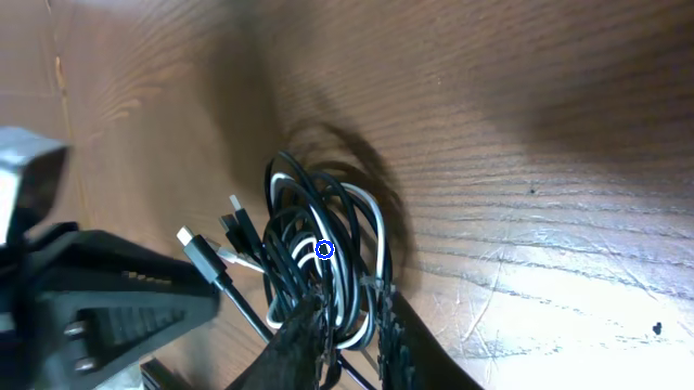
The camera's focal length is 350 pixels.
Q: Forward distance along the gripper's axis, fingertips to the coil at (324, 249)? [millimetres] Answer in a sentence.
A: The axial distance from the jaws to the coil at (324, 249) is 74 mm.
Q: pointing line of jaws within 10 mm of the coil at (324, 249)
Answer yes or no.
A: No
